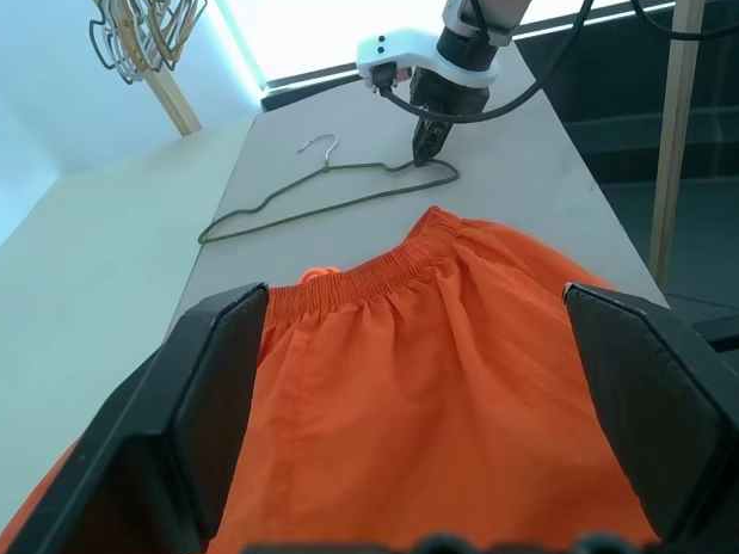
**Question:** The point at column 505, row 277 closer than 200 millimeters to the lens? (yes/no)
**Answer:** no

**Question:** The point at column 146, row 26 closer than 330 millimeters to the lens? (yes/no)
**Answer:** no

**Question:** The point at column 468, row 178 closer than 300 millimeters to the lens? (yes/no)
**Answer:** no

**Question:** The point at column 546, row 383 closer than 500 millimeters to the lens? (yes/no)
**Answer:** yes

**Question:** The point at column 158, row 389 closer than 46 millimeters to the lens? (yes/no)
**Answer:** no

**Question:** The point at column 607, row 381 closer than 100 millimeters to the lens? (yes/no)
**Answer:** yes

